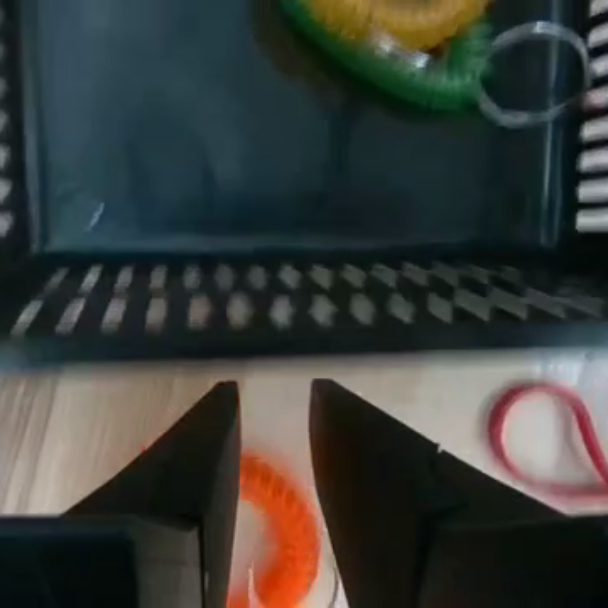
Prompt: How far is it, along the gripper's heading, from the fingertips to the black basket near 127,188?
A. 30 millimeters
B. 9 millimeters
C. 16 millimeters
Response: A.

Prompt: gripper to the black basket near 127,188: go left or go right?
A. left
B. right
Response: A.

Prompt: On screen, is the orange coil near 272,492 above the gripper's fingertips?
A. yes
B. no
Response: B.

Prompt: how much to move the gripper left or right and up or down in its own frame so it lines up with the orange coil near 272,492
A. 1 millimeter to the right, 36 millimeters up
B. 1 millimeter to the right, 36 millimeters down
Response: B.

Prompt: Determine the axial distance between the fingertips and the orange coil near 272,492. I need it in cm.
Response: 1.8 centimeters.

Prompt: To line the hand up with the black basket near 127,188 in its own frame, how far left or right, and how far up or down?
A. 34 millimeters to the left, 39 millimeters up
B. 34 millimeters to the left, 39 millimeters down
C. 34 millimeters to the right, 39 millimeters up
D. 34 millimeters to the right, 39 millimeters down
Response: A.

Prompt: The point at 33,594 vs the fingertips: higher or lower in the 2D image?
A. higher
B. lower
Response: B.

